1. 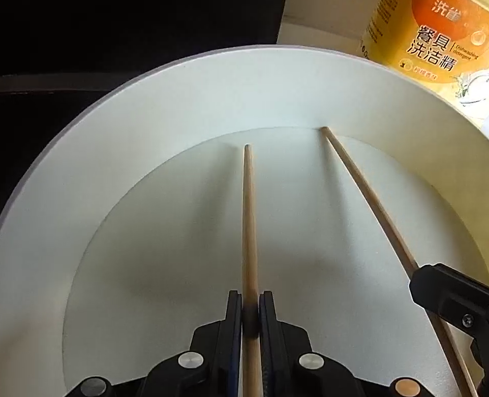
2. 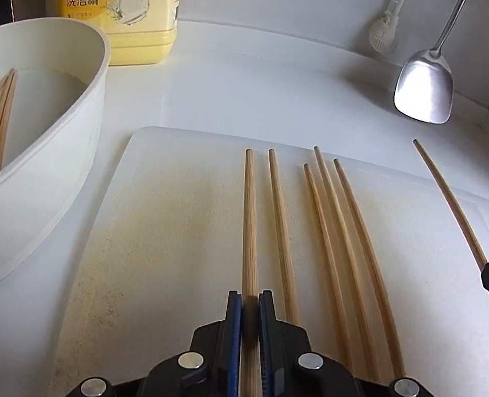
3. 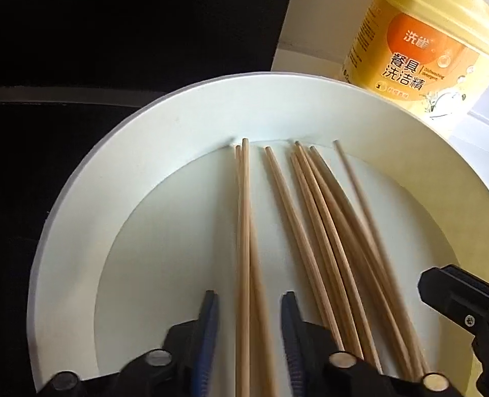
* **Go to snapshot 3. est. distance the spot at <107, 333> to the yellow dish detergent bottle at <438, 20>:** 11.7 inches
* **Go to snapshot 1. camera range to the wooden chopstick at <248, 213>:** 6.1 inches
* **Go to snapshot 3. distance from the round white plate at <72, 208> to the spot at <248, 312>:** 4.2 inches
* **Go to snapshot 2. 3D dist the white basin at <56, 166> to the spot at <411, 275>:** 9.0 inches
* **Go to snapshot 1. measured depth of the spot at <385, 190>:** 7.2 inches
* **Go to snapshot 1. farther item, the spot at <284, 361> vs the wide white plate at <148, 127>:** the wide white plate at <148, 127>
